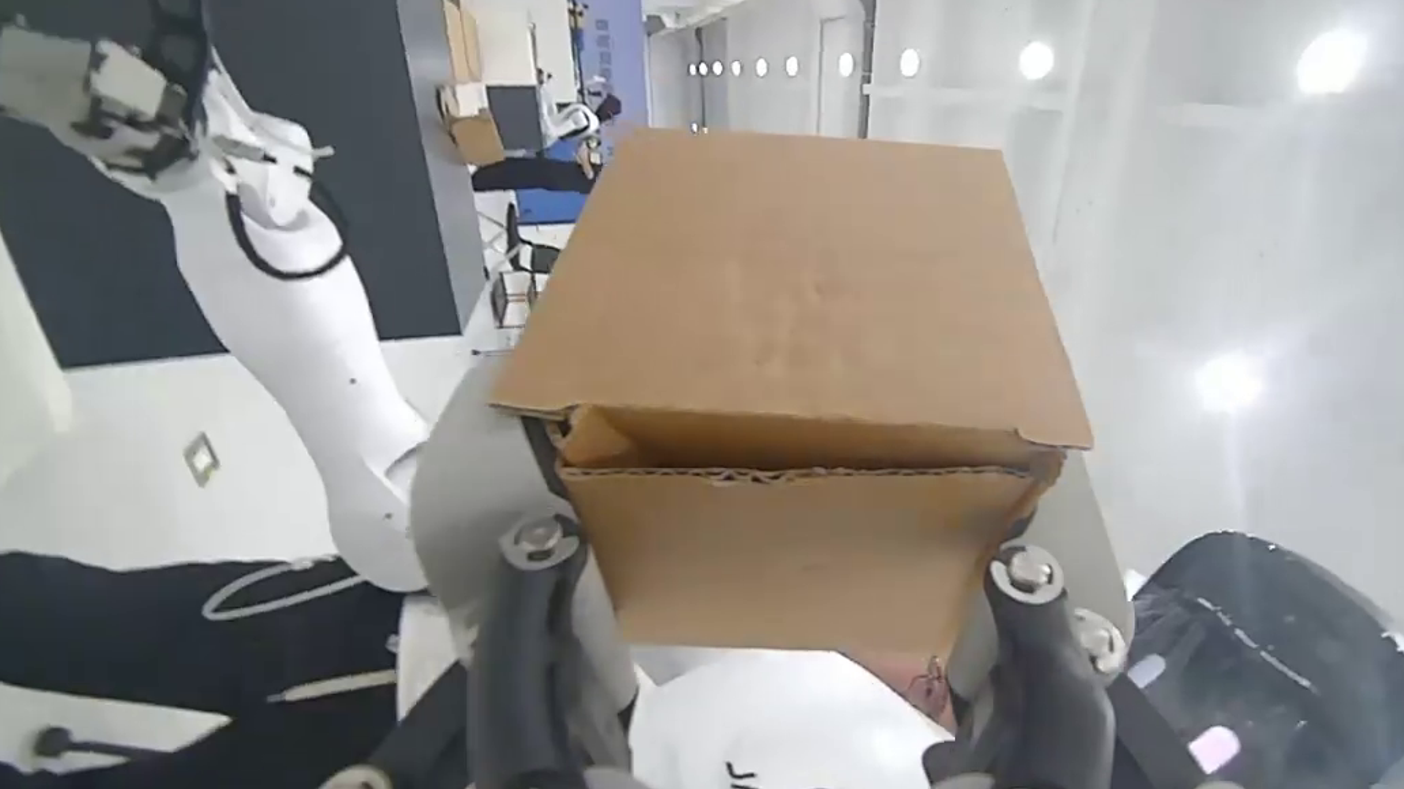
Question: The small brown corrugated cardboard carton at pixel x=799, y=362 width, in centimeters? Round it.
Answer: ~8 cm

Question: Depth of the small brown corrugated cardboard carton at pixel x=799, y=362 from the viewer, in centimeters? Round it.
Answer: ~10 cm

